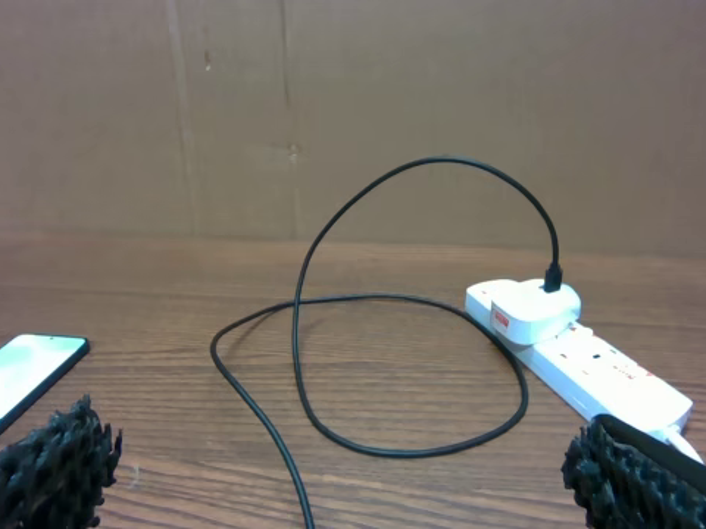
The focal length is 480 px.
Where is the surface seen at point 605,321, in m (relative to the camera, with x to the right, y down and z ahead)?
(0.243, 0.055, 0.458)

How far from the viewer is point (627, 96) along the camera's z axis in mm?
528

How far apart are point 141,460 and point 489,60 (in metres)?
0.515

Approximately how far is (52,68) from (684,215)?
2.674 feet

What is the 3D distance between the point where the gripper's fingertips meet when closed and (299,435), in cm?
26.0

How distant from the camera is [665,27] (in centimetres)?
49.6

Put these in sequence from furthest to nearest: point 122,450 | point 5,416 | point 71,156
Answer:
point 71,156 → point 5,416 → point 122,450

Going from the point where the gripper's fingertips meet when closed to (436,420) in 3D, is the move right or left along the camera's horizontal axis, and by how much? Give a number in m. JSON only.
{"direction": "right", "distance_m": 0.060}

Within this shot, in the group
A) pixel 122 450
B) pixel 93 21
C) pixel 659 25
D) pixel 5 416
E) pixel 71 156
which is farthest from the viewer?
pixel 71 156

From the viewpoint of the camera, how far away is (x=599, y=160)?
56.1 centimetres

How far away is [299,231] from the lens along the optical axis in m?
0.652

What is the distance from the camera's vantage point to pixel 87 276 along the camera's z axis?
56.8 cm

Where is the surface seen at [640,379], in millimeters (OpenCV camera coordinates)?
(205, 82, 338)

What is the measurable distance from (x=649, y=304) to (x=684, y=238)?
0.546 feet

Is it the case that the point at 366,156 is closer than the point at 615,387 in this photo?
No

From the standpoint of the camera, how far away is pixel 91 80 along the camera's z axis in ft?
2.000

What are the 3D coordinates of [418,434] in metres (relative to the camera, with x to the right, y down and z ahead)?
(0.046, 0.119, 0.334)

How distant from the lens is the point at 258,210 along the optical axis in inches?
25.55

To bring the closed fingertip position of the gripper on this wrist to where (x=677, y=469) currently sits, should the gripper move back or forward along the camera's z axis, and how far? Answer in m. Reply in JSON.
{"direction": "back", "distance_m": 0.025}

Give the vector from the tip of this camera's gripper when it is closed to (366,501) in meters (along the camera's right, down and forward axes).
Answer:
(0.009, 0.109, 0.192)

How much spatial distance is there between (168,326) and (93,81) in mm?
366

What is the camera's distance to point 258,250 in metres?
0.624

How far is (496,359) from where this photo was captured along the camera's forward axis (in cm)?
40.9

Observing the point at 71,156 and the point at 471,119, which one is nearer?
the point at 471,119

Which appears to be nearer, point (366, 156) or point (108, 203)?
point (366, 156)

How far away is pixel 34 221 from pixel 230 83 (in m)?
0.381

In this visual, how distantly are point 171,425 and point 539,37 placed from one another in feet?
1.726
